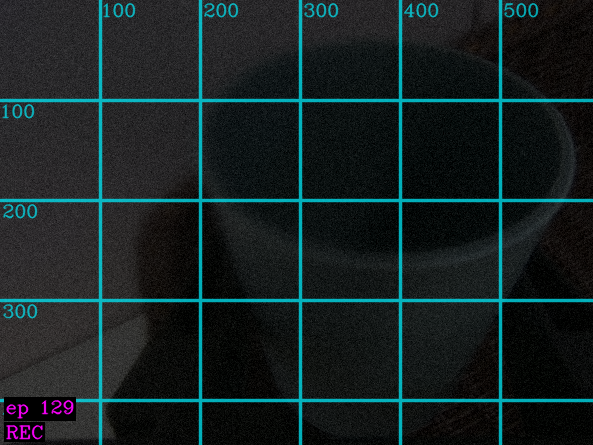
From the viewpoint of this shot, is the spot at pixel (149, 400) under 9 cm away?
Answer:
yes
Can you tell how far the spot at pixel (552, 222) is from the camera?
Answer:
about 21.7 cm
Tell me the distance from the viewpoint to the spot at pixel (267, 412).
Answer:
about 6.4 cm
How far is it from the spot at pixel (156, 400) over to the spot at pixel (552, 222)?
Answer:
about 22.9 cm
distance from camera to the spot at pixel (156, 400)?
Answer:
about 7.0 cm
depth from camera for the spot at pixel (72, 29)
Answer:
about 12.9 cm
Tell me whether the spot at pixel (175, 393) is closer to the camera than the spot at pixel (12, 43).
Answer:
yes
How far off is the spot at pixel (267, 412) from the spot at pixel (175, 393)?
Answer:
about 1.8 cm
